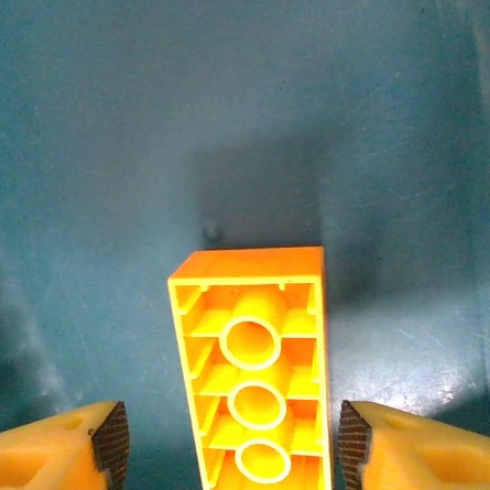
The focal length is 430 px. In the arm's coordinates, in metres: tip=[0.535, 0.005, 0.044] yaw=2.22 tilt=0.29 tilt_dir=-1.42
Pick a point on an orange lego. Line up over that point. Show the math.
Orange lego: at (249, 304)
Where the gripper would land: (235, 418)
Error right in the picture ≈ 0.002 m
Error up in the picture ≈ 0.026 m
Picture right, in the arm's axes = (cos(yaw), sin(yaw)) = (cos(2.22), sin(2.22)) = (-0.605, 0.797)
Picture up, in the arm's axes = (-sin(yaw), cos(yaw)) = (-0.797, -0.605)
Move = error right · picture right + error up · picture up = 0.002 · (-0.605, 0.797) + 0.026 · (-0.797, -0.605) = (-0.022, -0.014) m
Target = tip + move = (0.535, 0.005) + (-0.022, -0.014) = (0.513, -0.009) m
Distance to move = √((-0.022)² + (-0.014)²) = 0.026 m
Lined up already (within 0.02 m)? 0.026 ≥ 0.02, so no
